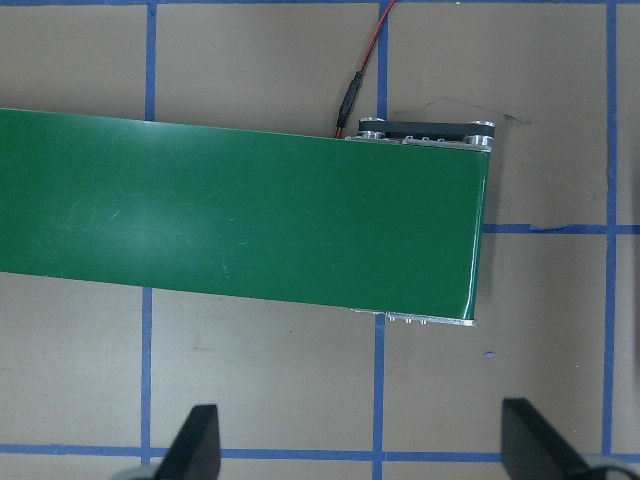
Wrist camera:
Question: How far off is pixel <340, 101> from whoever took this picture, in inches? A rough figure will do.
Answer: 19 in

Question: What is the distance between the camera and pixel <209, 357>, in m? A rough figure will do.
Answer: 0.48 m

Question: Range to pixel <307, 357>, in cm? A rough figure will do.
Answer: 48 cm

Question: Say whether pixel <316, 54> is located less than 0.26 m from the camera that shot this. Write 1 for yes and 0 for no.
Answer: 0

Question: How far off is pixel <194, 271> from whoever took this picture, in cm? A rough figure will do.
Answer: 42 cm

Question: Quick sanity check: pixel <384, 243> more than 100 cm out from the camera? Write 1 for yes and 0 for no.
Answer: 0

